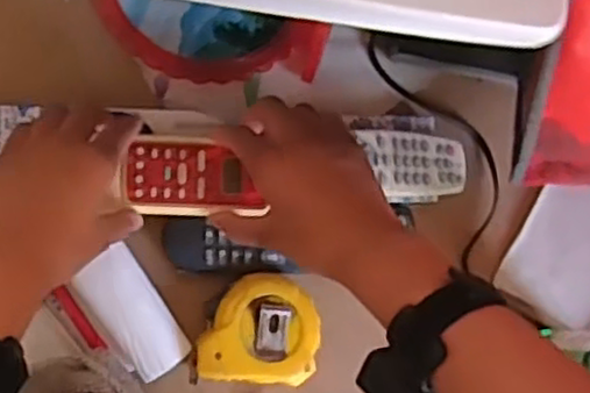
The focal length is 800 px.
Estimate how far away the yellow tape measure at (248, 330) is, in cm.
56.5
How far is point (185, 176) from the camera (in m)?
0.545
